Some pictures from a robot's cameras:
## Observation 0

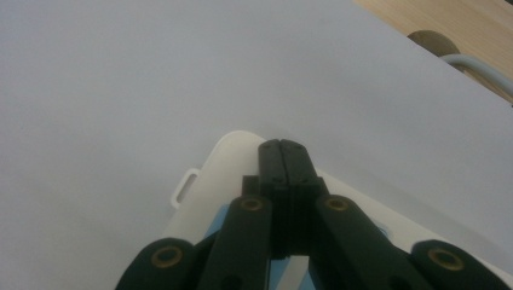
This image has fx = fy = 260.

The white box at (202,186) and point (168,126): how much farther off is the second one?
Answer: Around 1.3 inches.
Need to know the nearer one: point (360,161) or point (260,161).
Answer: Point (260,161).
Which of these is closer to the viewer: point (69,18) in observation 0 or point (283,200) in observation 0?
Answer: Point (283,200) in observation 0.
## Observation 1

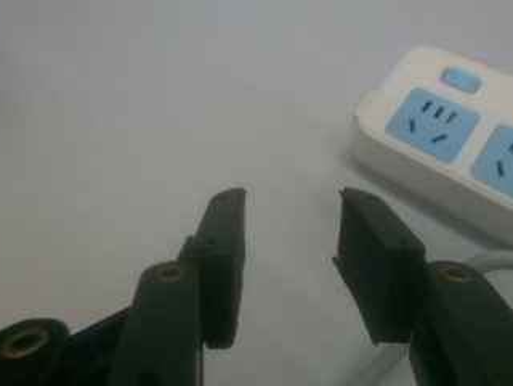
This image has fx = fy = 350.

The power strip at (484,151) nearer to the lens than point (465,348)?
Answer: No.
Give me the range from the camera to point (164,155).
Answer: Around 8.3 inches.
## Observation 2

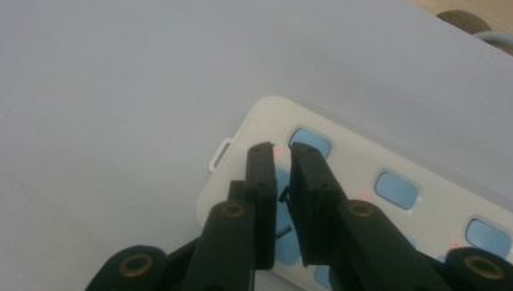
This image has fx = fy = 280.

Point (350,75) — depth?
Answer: Around 6.7 inches.
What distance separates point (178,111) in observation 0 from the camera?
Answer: Around 5.7 inches.
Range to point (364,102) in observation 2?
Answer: Around 6.5 inches.
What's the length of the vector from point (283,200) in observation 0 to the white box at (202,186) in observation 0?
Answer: Around 1.7 inches.
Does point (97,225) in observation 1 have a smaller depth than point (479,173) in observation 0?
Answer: No.
